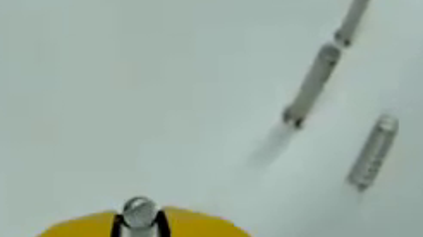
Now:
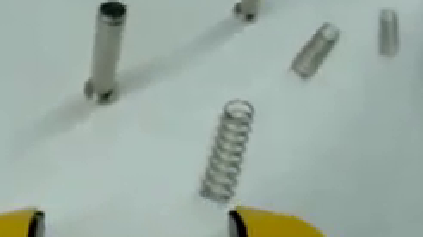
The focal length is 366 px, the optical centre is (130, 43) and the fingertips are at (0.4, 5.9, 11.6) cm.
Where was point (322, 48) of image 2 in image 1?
[382, 147]
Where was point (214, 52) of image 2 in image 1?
[262, 175]
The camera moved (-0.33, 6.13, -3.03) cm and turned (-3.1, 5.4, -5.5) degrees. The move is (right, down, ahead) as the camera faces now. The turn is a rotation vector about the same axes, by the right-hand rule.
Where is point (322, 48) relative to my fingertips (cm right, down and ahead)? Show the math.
Match in image 1: (382, 147)
Lens distortion: too large to triangulate
Depth ≈ 22.2 cm
Right of the camera ≈ 12.9 cm
Down from the camera ≈ 0.4 cm
From the fingertips = (right, down, depth) − fingertips = (12.9, 0.4, 22.2) − (0.4, 5.9, 11.6) = (12.5, -5.5, 10.6) cm
If I closed now, would that point be between the fingertips? no
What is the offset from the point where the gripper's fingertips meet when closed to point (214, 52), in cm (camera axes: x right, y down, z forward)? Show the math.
Match in image 1: (262, 175)
Lens distortion: too large to triangulate
Depth ≈ 21.6 cm
Right of the camera = (x − centre x) × depth / focal length = (214 − 130) × 21.6 / 366 = 5.0 cm
Down from the camera = (y − centre y) × depth / focal length = (52 − 43) × 21.6 / 366 = 0.5 cm
From the fingertips = (right, down, depth) − fingertips = (5.0, 0.5, 21.6) − (0.4, 5.9, 11.6) = (4.6, -5.4, 10.0) cm
If I closed now, would that point be between the fingertips? no
